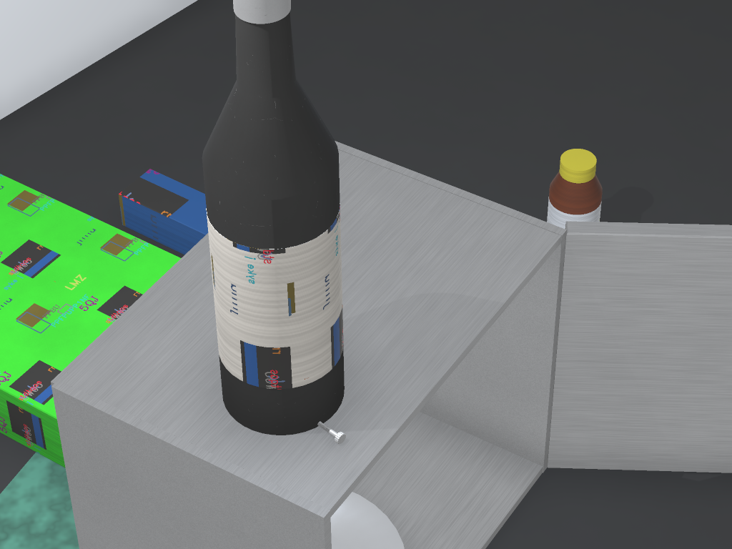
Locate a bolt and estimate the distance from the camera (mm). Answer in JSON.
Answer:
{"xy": [337, 436], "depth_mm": 1127}

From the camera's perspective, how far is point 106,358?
3.899 feet

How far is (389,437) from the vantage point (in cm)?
113.5

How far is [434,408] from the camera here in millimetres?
1459

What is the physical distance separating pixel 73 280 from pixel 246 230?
0.517 m

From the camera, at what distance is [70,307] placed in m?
1.494

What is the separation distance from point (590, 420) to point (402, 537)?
0.540 ft

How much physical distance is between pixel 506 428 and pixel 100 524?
342 millimetres

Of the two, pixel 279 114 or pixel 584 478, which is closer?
pixel 279 114

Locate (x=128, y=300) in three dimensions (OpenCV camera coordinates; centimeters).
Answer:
(-19.0, 2.1, 149.9)

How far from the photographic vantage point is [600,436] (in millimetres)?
1406

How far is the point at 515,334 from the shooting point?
1357 mm

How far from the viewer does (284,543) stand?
1.127 m

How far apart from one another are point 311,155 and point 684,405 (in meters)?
0.478

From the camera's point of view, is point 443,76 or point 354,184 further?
point 443,76

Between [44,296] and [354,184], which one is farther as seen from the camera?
[44,296]

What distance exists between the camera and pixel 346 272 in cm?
124.7

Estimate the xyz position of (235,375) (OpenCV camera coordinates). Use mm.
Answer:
(-78, 60, 1118)
